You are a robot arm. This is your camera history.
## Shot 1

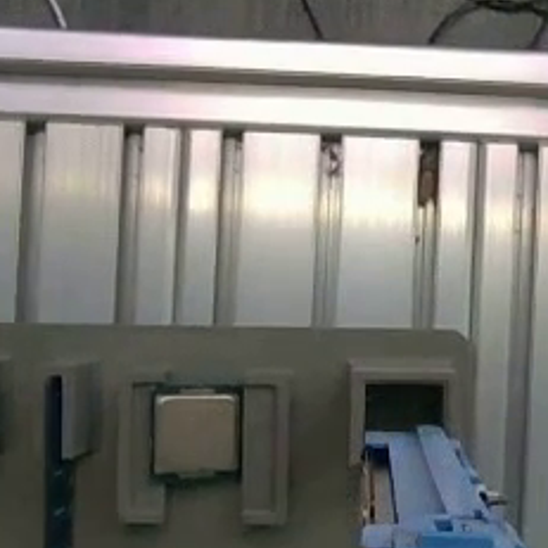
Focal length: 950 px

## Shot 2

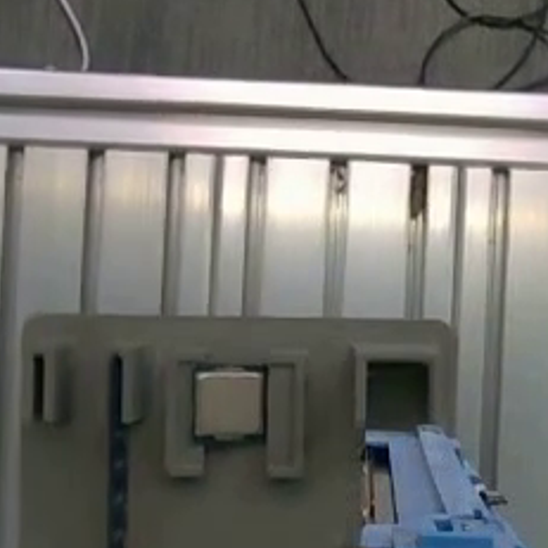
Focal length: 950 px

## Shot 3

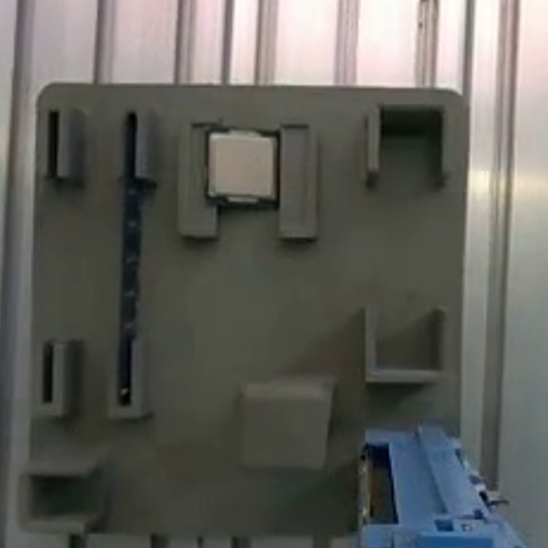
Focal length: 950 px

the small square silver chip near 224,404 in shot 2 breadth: 3.1 cm
